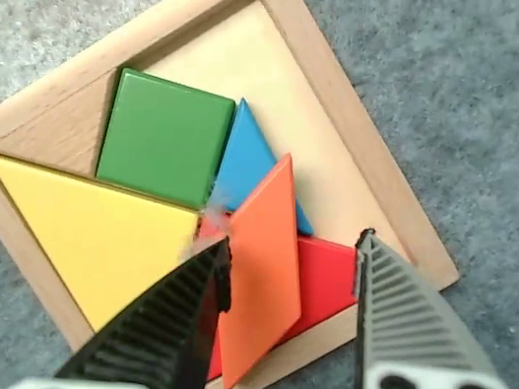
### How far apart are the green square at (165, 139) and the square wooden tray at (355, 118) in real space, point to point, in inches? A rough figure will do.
approximately 2 in

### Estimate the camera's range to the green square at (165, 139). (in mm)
approximately 137 mm

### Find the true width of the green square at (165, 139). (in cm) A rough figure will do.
approximately 4 cm

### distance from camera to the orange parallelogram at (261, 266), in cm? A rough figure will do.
approximately 13 cm

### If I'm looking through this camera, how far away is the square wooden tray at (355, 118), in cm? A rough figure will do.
approximately 14 cm

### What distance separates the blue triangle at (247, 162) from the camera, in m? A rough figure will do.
approximately 0.14 m

